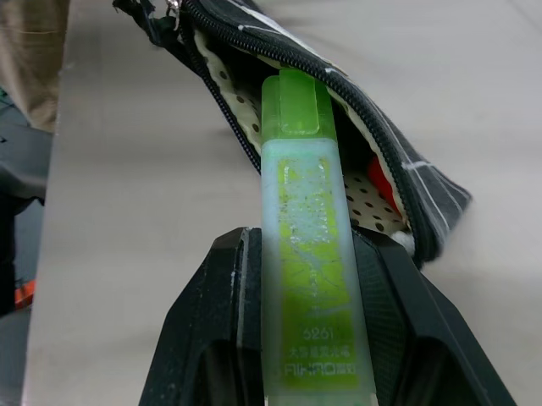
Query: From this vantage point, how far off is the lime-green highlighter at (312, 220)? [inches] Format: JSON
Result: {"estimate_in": 3.4}
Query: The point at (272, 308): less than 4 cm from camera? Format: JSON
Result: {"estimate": false}
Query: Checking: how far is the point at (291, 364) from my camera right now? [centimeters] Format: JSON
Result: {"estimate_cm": 7.0}
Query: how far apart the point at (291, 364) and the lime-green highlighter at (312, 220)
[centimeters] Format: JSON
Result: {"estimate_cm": 3.4}
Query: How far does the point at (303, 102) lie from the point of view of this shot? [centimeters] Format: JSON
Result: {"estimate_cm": 10.5}
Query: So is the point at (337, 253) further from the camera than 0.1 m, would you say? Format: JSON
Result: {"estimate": false}
